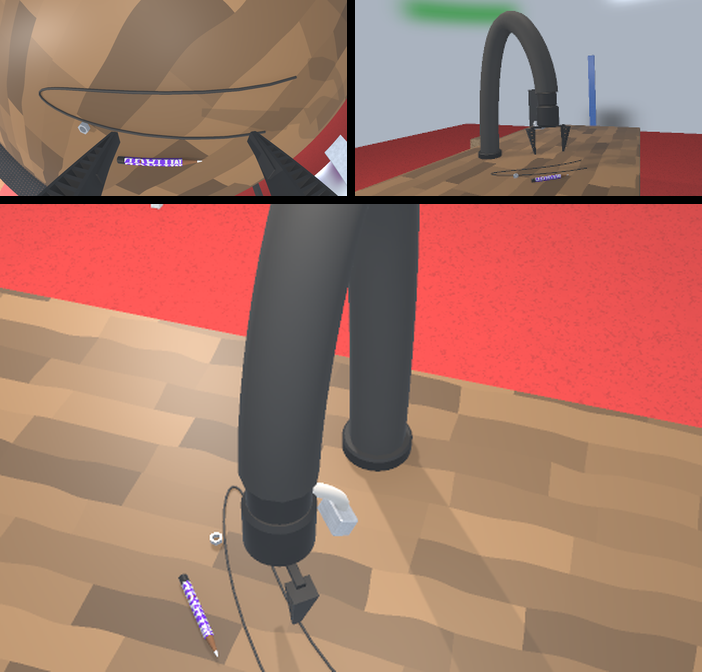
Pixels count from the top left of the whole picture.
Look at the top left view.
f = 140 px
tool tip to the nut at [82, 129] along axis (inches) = 2
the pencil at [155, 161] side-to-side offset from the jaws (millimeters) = left: 30
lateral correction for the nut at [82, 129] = left
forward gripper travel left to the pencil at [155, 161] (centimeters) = 5
